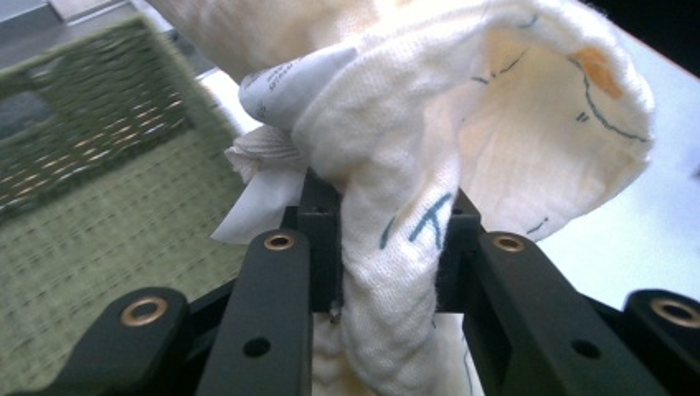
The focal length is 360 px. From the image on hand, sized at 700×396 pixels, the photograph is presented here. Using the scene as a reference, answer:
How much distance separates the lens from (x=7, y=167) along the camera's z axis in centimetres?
27.3

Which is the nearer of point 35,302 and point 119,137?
point 35,302

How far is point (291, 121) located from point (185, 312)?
48 millimetres

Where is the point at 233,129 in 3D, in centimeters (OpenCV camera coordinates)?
(-7.1, -4.2, 21.8)

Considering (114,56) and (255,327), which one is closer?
(255,327)

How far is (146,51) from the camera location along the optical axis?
10.74 inches

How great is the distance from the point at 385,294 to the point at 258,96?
0.057 meters

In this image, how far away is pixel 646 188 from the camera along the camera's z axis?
0.351m

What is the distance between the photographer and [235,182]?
1.065ft

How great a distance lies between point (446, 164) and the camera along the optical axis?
0.081m

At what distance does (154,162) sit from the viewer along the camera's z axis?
1.076ft

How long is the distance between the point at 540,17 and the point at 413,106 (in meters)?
0.036

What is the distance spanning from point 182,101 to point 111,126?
0.201ft

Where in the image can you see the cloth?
(463,141)

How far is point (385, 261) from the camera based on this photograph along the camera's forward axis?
0.254ft

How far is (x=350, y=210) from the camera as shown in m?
0.081

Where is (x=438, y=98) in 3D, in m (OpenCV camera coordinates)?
(0.020, -0.023, 0.082)

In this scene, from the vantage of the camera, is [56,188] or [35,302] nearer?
[35,302]
